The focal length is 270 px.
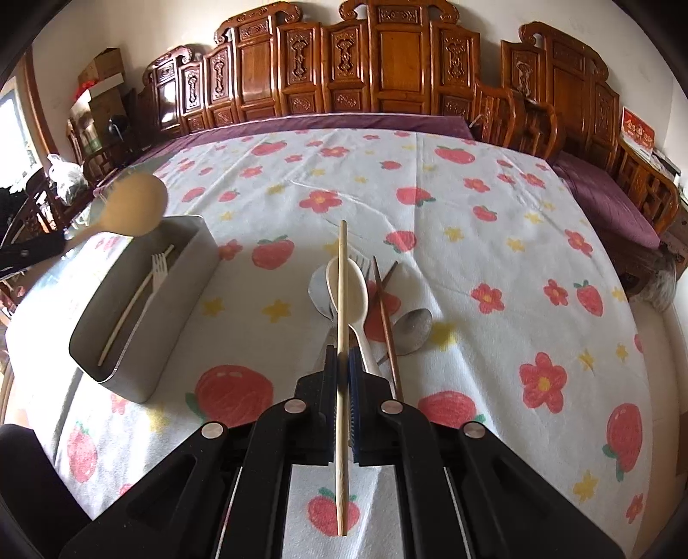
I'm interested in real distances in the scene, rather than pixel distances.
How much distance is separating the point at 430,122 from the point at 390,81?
287 millimetres

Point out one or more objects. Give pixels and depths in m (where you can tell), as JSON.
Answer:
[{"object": "pale chopstick", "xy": [342, 344]}, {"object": "table", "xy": [494, 241], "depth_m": 0.272}]

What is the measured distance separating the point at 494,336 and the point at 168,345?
0.30 meters

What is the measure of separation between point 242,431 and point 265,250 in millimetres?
242

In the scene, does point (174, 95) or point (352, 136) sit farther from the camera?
point (174, 95)

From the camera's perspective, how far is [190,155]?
57.2 cm

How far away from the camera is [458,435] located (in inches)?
2.50

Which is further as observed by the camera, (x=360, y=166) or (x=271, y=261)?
(x=360, y=166)

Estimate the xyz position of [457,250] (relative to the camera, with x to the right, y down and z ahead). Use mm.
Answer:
(125, -43, 267)

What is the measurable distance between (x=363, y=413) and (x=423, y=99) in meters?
1.23

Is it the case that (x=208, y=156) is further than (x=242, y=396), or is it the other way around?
(x=208, y=156)

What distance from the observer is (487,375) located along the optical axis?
0.18 m

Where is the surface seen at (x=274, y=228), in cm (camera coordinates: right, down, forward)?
(-8.4, -7.7, 31.4)

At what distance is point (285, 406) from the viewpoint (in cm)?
7.8

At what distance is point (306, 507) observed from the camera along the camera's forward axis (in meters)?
0.14

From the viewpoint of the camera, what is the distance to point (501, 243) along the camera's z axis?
270mm

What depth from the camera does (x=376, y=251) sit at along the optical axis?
0.27 metres

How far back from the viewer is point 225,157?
1.656 ft
